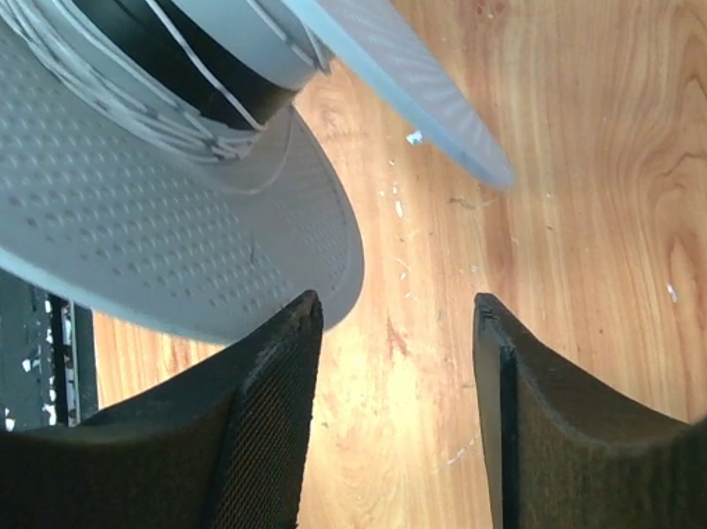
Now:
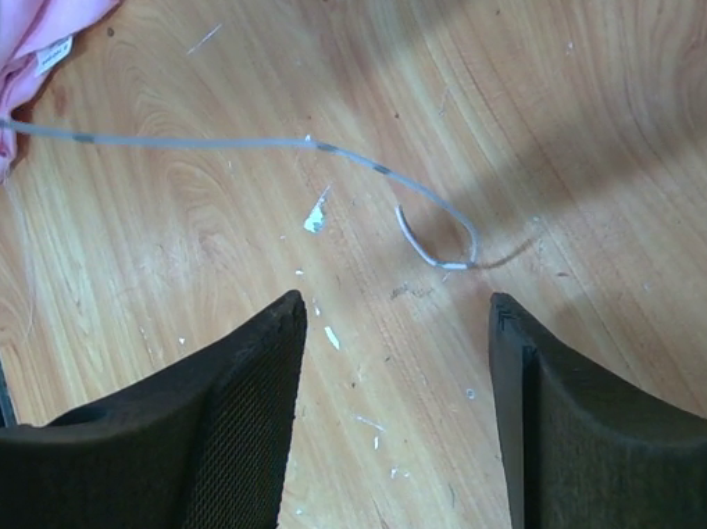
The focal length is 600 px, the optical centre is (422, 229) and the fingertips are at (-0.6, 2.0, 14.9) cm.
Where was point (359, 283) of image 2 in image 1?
[430, 185]
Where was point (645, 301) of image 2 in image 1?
[583, 256]
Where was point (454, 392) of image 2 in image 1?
[464, 264]
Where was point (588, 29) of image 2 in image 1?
[616, 116]
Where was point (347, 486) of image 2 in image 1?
[373, 295]
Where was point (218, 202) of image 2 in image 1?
[346, 93]
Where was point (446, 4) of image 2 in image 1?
[550, 61]
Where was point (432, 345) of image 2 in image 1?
[462, 235]
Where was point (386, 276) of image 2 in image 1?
[450, 189]
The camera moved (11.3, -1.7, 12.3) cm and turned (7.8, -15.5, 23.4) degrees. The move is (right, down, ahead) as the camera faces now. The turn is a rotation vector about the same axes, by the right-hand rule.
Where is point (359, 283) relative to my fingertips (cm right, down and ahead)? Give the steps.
Same point in image 1: (430, 185)
Lens distortion: small
Without the rotation = (430, 185) rotated by (-7.8, 15.5, -23.4) degrees = (590, 232)
Shift in x = 590 - 359 = 231 px
Pixels from centre = 590 - 422 = 168 px
Depth = (focal length * move right - pixels from centre * move ahead) / shift = (600 * 11.3 - 168 * 12.3) / 231 = (6780 - 2066.4) / 231 = 4713.6 / 231 = 20.4 cm
Right of the camera = (x - centre x) * depth / focal length = (359 - 422) * 20.4 / 600 = -2.1 cm
Down from the camera = (y - centre y) * depth / focal length = (283 - 229) * 20.4 / 600 = 1.8 cm
Offset = (right, down, depth) - fingertips = (-2.1, 1.8, 20.4) - (-0.6, 2.0, 14.9) = (-1.5, -0.2, 5.5) cm
Between the fingers? no
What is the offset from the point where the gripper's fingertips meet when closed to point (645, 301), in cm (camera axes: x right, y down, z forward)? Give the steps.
Same point in image 1: (583, 256)
Lens distortion: small
Without the rotation = (583, 256) rotated by (-7.8, 15.5, -23.4) degrees = (788, 234)
Shift in x = 788 - 645 = 143 px
Pixels from centre = 788 - 422 = 366 px
Depth = (focal length * move right - pixels from centre * move ahead) / shift = (600 * 11.3 - 366 * 12.3) / 143 = (6780 - 4501.8) / 143 = 2278.2 / 143 = 15.9 cm
Right of the camera = (x - centre x) * depth / focal length = (645 - 422) * 15.9 / 600 = 5.9 cm
Down from the camera = (y - centre y) * depth / focal length = (301 - 229) * 15.9 / 600 = 1.9 cm
Offset = (right, down, depth) - fingertips = (5.9, 1.9, 15.9) - (-0.6, 2.0, 14.9) = (6.5, -0.1, 1.0) cm
Between the fingers? no
